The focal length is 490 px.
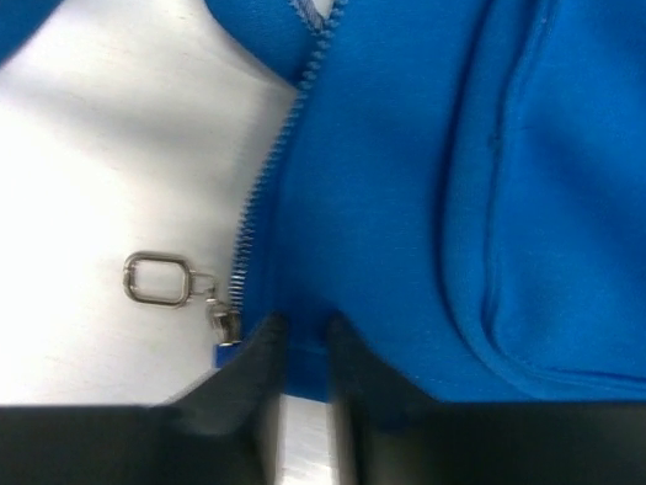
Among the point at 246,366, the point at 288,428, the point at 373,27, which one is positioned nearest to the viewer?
the point at 246,366

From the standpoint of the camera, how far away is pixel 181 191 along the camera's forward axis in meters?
0.14

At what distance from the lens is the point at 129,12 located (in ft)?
0.44

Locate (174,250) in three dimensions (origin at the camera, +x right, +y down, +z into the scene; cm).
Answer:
(-4.6, 0.2, 14.8)

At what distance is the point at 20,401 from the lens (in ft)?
0.53

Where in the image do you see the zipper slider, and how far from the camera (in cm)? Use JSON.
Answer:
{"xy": [225, 319], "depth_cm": 14.7}

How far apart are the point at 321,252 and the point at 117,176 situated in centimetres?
6.6

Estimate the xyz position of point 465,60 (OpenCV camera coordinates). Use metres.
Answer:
(0.037, -0.047, 0.125)

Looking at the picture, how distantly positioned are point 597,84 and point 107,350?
0.532 feet

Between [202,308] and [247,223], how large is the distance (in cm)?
3.3

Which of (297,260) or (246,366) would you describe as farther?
(297,260)

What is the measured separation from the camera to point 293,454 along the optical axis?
15.9cm

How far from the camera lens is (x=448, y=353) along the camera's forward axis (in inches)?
5.61

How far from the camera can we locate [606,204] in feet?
0.43

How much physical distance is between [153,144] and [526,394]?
0.13 meters

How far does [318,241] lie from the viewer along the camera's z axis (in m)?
0.14

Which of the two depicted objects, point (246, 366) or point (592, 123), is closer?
point (246, 366)

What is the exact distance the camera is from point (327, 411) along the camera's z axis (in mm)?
156
